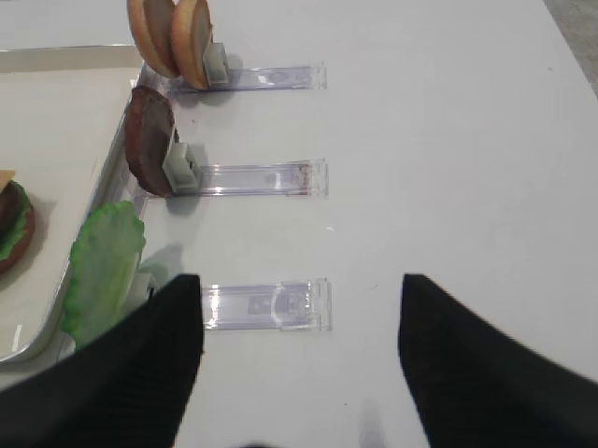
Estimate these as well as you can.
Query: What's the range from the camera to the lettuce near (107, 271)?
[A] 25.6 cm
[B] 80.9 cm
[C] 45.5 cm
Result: A
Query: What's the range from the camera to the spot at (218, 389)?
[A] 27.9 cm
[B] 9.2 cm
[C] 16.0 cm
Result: A
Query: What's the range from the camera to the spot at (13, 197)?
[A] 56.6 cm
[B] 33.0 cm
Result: B
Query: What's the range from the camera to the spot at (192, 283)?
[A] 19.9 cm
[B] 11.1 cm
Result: B
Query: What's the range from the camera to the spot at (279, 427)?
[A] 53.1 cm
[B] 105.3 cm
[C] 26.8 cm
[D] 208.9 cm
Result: C
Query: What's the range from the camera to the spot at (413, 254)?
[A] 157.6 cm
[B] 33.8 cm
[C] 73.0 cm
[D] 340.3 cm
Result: B
